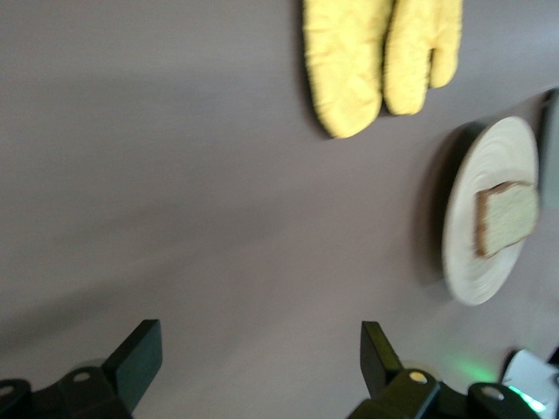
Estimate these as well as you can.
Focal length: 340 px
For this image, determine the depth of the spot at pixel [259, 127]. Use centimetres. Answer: 28.2
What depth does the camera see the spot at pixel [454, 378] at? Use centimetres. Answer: 65.6
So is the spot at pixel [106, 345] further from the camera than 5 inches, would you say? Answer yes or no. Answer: yes
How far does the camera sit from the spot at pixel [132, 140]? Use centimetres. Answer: 22.3
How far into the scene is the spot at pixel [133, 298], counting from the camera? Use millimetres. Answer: 242
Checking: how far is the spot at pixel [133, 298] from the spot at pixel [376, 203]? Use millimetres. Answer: 277
